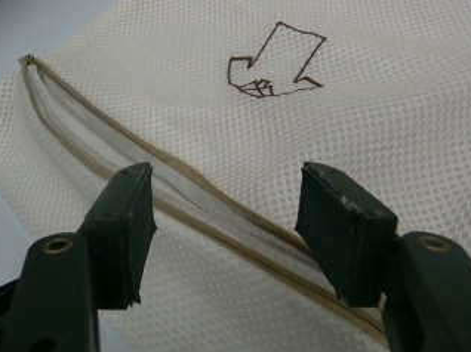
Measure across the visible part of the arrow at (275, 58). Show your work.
Actual size ≈ 5.0 cm
Opposite edges: (231, 56), (311, 61)
Size in pixels = √((311 - 231)² + (61 - 56)²) = 80 px
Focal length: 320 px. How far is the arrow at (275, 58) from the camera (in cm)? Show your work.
Depth = focal length · actual size / size in pixels = 320 · 5.0 / 80 = 20.0 cm
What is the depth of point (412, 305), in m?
0.064
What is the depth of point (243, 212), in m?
0.148
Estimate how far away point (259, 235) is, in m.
0.143
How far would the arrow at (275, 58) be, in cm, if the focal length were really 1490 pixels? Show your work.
Depth = focal length · actual size / size in pixels = 1490 · 5.0 / 80 = 93.1 cm
